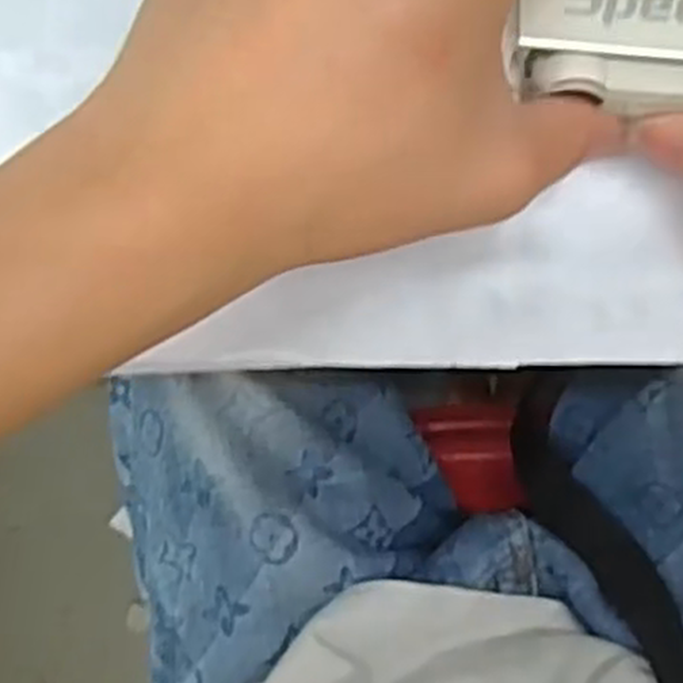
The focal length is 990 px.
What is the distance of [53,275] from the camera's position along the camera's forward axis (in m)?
0.177

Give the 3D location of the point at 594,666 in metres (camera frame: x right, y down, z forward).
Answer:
(0.105, 0.132, 0.437)

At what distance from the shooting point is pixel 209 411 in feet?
1.483

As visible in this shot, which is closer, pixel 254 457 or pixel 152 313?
pixel 152 313

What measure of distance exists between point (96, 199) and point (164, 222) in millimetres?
14

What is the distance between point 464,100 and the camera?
186mm

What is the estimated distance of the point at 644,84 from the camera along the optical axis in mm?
227

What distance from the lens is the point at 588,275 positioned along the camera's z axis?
267mm

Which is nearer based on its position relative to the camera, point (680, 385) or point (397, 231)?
point (397, 231)

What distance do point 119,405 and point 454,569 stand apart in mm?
175

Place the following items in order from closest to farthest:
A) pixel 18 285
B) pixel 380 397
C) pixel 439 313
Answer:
pixel 18 285 → pixel 439 313 → pixel 380 397

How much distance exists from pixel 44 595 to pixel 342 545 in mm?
709

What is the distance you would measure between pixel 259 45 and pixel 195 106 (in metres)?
0.016

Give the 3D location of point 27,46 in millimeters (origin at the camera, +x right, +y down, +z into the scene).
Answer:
(-91, -85, 278)

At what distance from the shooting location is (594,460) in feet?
1.558

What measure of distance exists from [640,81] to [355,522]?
0.282m

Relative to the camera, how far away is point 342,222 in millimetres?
191

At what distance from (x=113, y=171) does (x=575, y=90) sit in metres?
0.111

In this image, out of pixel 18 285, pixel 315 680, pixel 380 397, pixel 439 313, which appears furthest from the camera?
pixel 380 397

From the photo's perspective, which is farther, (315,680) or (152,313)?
(315,680)

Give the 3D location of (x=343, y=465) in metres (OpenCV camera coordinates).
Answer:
(0.001, 0.055, 0.466)

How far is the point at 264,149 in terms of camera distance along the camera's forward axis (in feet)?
0.581

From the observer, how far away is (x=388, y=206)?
7.58 inches
